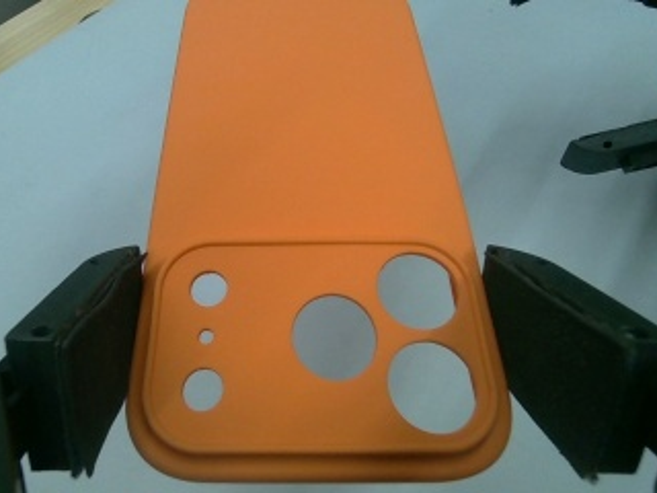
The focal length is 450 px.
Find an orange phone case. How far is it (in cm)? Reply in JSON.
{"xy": [308, 185], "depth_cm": 9.7}
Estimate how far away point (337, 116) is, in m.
0.108
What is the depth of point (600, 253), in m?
0.256
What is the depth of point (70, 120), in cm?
32.7
